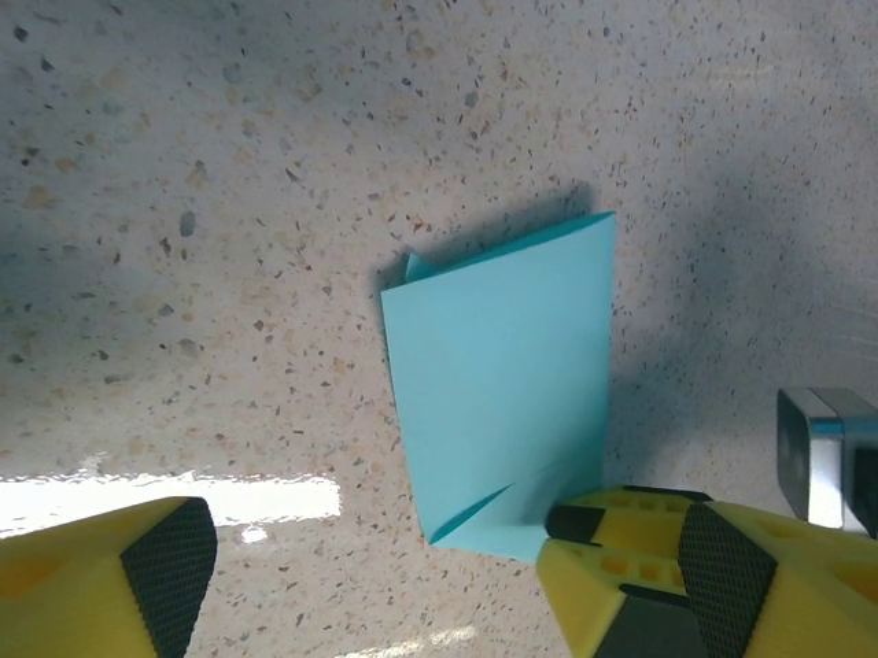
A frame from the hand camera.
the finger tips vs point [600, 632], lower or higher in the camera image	higher
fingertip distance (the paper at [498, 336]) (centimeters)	10
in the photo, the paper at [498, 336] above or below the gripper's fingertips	above
